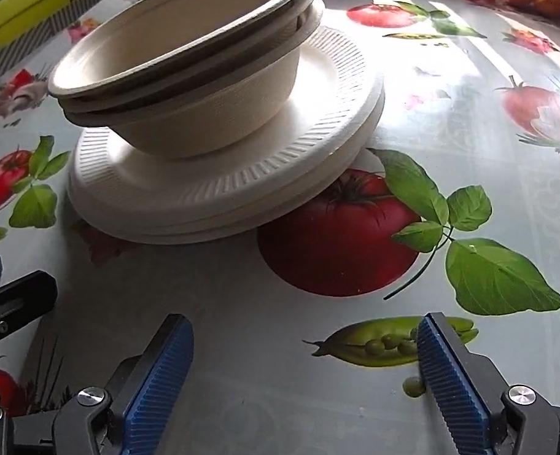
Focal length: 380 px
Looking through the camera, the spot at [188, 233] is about 143mm away.
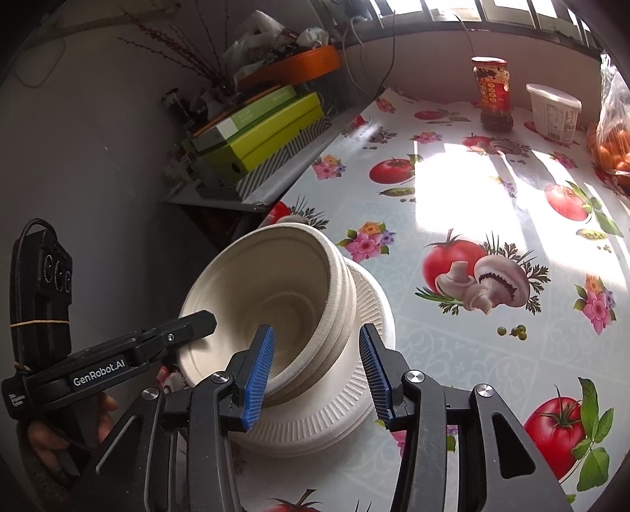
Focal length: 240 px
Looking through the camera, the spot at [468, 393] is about 68mm away.
